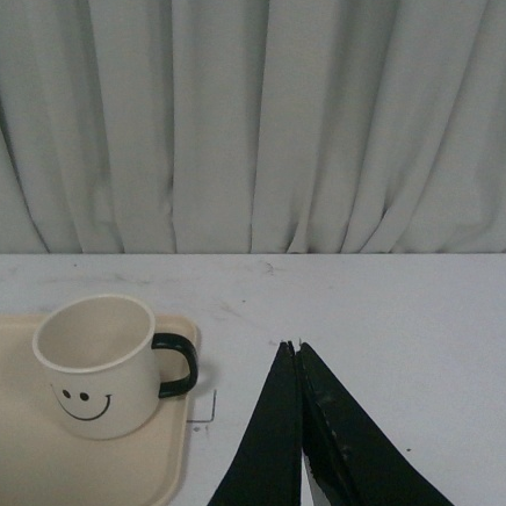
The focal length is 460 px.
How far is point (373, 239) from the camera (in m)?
0.616
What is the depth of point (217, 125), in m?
0.515
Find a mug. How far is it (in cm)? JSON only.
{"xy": [94, 344], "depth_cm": 42.6}
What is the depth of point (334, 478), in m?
0.071
